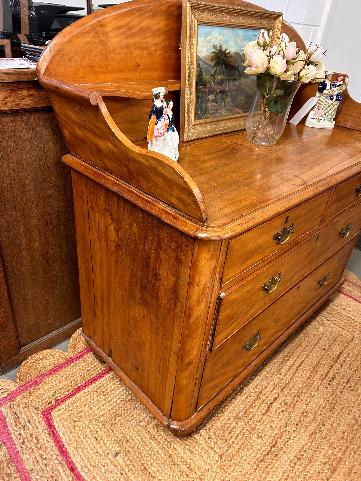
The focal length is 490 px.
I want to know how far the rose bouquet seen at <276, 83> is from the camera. ~1.40 m
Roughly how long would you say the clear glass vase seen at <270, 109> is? ~0.21 m
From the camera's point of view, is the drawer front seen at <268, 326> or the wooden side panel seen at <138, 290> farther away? the drawer front
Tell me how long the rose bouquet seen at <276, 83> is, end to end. ~0.32 m
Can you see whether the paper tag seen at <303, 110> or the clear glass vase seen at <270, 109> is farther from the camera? the paper tag
